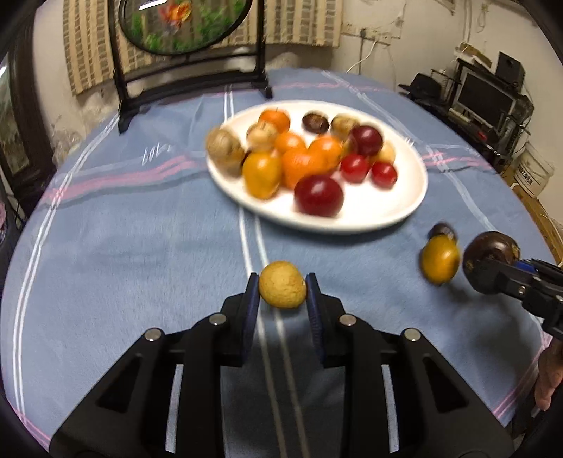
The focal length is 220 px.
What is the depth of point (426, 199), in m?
0.22
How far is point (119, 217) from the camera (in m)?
0.19
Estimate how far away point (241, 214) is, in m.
0.20
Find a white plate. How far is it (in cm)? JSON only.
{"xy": [368, 209], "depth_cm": 20.2}
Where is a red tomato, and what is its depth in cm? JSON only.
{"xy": [354, 166], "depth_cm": 20.9}
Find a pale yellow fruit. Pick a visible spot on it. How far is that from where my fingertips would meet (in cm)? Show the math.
Where the fingertips would meet: at (281, 280), depth ≈ 13.1 cm
Pale yellow fruit: at (282, 286), depth ≈ 10.8 cm
Ahead = object depth - fingertip depth = 10.8 - 13.1 = -2.3 cm
Right of the fingertips ≈ 0.1 cm
Down from the fingertips ≈ -0.3 cm
Total distance = √(ahead² + right² + down²) = √((-2.3)² + 0.1² + (-0.3)²) = 2.3 cm
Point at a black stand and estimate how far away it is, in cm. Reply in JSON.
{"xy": [130, 105], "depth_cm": 36.0}
